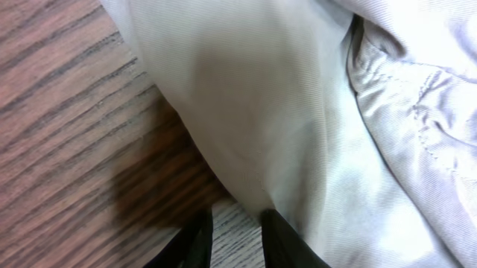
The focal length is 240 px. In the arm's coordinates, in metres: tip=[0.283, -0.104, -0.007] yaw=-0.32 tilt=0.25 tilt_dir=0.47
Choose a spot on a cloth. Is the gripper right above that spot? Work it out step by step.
Cloth: at (326, 112)
Going straight down, the gripper lands at: (234, 215)
Offset right in the image: about 0.031 m
Offset up in the image: about 0.044 m
Image right, in the arm's axes = (cos(yaw), sin(yaw)) = (cos(-0.32), sin(-0.32)) = (0.949, -0.315)
Image up, in the arm's axes = (-sin(yaw), cos(yaw)) = (0.315, 0.949)
Move = offset right * image right + offset up * image up = 0.031 * (0.949, -0.315) + 0.044 * (0.315, 0.949) = (0.043, 0.032) m
Target = tip + move = (0.283, -0.104) + (0.043, 0.032) = (0.326, -0.072) m
Length of the move = sqrt(0.043^2 + 0.032^2) = 0.054 m
Lined up (within 0.02 m)? 0.054 >= 0.02, so no
